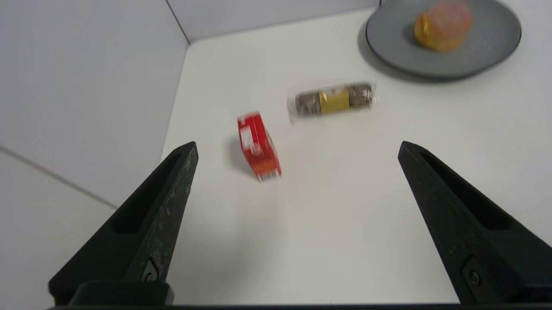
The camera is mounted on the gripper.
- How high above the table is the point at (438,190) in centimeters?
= 25.4
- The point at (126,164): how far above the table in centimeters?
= 6.9
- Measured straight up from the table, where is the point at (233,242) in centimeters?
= 0.0
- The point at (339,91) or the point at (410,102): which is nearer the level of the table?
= point at (410,102)
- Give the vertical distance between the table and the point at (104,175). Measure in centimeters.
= 9.7
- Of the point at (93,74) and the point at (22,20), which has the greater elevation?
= point at (22,20)
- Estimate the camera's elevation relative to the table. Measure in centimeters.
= 34.9
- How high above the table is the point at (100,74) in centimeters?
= 15.4
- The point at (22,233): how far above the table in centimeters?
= 15.8
